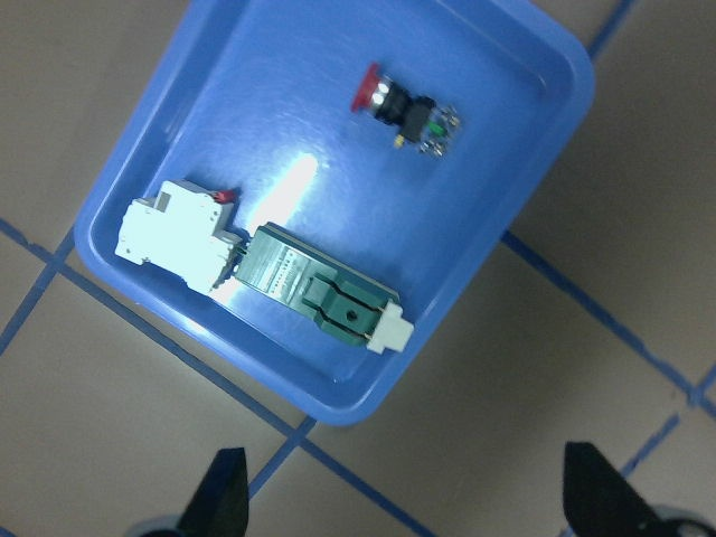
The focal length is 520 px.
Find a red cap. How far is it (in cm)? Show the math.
Position in the image: (361, 101)
Opposite edges: (358, 108), (377, 64)
Span in the image = sqrt((377 - 358)^2 + (108 - 64)^2) = 48 px
Real span: about 3.3 cm
Depth = focal length * real span / span in the image = 520 * 3.3 / 48 = 35.8 cm
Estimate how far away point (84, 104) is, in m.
0.393
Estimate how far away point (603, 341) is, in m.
0.427
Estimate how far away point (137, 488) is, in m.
0.453
